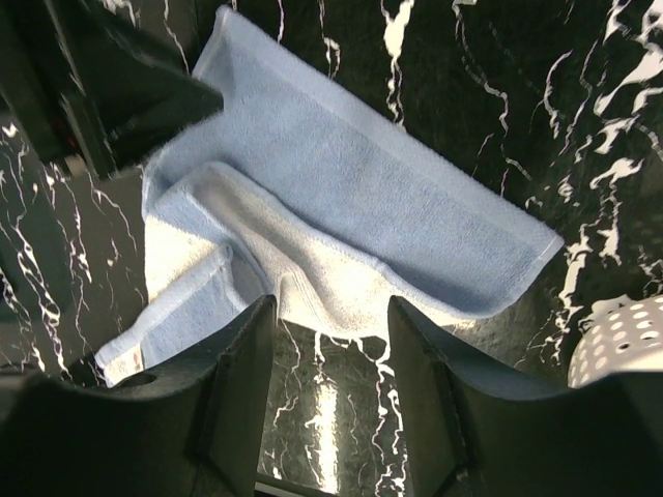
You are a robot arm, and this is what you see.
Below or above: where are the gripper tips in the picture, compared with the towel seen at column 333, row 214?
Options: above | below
below
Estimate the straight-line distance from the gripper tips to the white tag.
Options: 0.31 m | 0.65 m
0.31 m
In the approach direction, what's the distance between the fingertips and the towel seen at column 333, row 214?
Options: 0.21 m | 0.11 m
0.11 m
